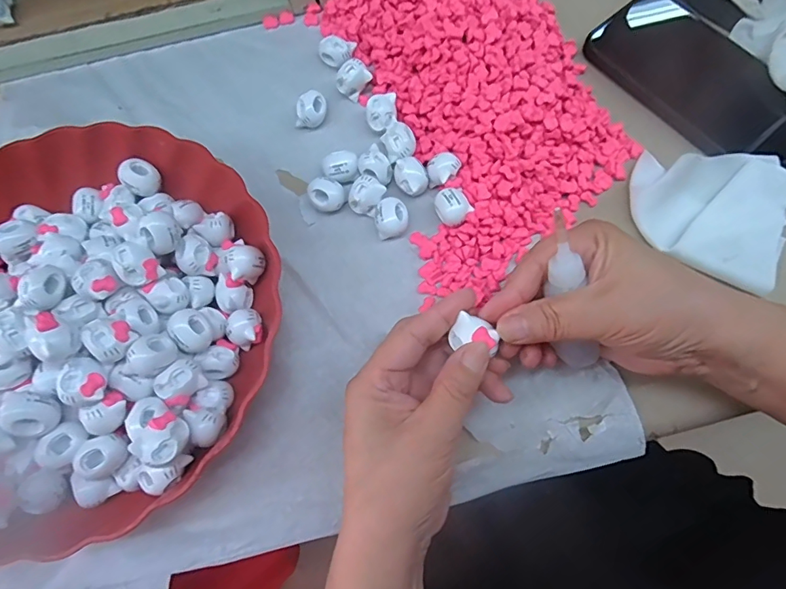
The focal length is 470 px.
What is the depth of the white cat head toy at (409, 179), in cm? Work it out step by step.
Opposite edges: (412, 156), (412, 196)
Actual span ~ 2.7 cm
Span in the image = 196 - 156 = 40 px
Distance = focal length * actual span / span in the image = 470 * 2.7 / 40 = 31.7 cm
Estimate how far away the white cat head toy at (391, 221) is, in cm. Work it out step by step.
Opposite edges: (391, 196), (391, 238)
Actual span ~ 2.8 cm
Span in the image = 238 - 196 = 42 px
Distance = focal length * actual span / span in the image = 470 * 2.8 / 42 = 31.3 cm
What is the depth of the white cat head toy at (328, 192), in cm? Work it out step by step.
Opposite edges: (307, 194), (345, 194)
Actual span ~ 2.6 cm
Span in the image = 345 - 307 = 38 px
Distance = focal length * actual span / span in the image = 470 * 2.6 / 38 = 32.2 cm
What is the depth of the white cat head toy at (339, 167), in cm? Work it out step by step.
Opposite edges: (321, 167), (357, 167)
Actual span ~ 2.5 cm
Span in the image = 357 - 321 = 36 px
Distance = focal length * actual span / span in the image = 470 * 2.5 / 36 = 32.6 cm
